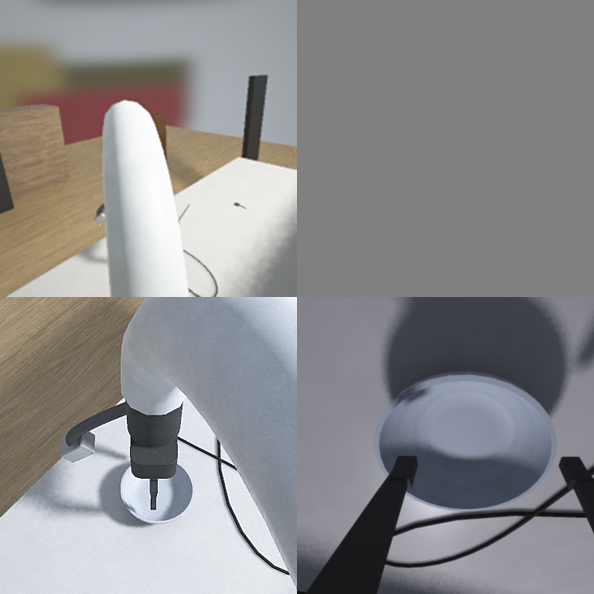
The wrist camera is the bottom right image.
Q: From the fingertips, how far forward (along the gripper axis) is the bowl near (x=468, y=441)?
A: 3.4 centimeters
Q: Which way should I jog the tool to line it up with the bowl near (x=468, y=441), left or right?
A: Left
